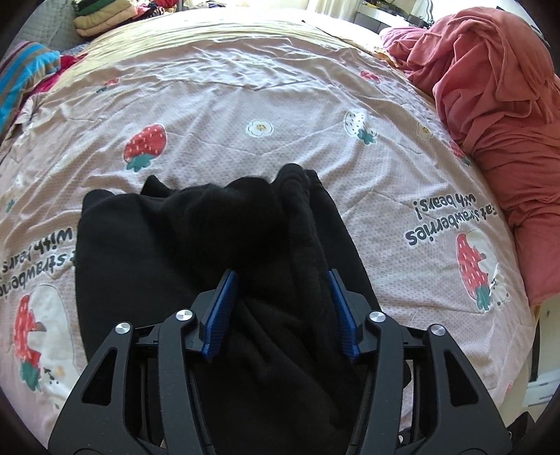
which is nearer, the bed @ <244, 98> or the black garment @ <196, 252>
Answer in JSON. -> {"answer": "black garment"}
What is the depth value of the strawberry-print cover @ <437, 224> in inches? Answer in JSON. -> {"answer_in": 8.8}
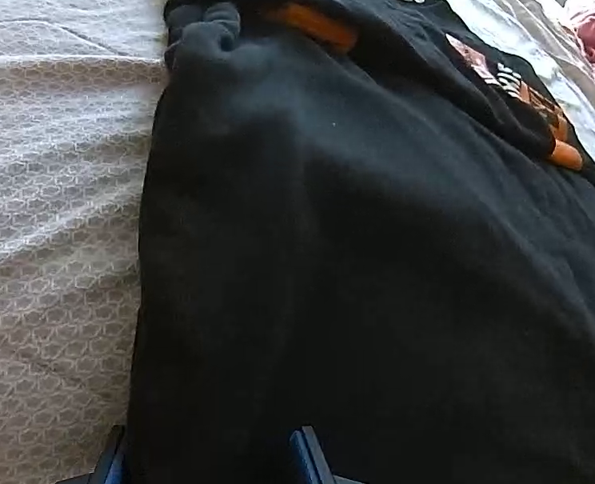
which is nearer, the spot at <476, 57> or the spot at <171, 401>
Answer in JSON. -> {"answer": "spot at <171, 401>"}
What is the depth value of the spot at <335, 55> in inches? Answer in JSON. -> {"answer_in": 9.1}
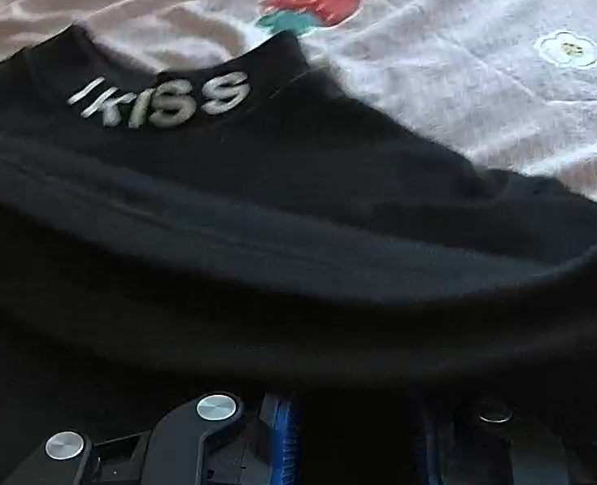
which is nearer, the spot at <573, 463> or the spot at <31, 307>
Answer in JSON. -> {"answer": "spot at <573, 463>"}
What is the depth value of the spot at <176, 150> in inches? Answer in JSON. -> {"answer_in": 7.5}
